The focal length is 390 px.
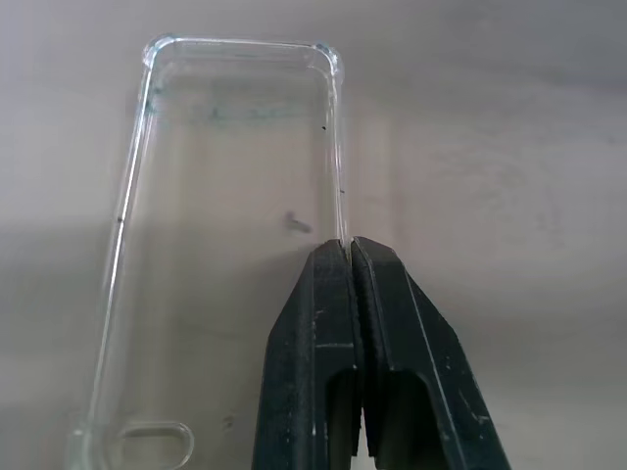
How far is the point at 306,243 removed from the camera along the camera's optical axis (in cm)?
10.3

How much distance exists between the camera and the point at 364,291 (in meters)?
0.071

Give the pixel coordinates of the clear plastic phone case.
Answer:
[230, 196]

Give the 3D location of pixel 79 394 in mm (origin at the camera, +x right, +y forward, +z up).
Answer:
(-53, 86, -36)

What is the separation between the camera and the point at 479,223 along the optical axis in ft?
0.358

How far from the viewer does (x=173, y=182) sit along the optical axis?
106mm

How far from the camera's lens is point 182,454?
0.272ft

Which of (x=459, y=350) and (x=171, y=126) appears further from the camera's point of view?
(x=171, y=126)

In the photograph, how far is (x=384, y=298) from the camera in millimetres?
68

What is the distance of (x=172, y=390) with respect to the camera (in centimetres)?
8.8

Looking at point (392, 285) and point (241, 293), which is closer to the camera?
point (392, 285)

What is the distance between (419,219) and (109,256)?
0.272 ft

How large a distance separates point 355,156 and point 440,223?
0.031 metres

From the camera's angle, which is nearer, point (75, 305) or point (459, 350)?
point (459, 350)

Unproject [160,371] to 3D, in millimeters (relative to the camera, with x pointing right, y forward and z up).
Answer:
(-36, 89, -32)

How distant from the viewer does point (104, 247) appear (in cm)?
9.8

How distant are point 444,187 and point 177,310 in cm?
8.0

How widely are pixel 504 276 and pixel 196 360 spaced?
0.082 metres
